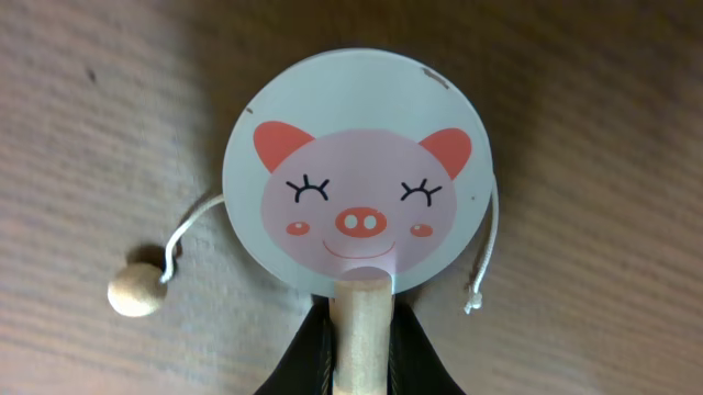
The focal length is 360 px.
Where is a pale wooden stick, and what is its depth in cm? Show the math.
Position in the image: (363, 303)
Opposite edges: (337, 334), (389, 334)
Apparent span = 389 - 337 = 52 px
Physical span ≈ 1.1 cm
Depth = focal length · physical span / apparent span = 360 · 1.1 / 52 = 7.6 cm
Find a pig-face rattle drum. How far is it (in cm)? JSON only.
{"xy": [359, 192], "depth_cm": 6.4}
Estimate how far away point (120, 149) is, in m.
0.071
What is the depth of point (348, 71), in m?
0.056
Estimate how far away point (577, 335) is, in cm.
10.5
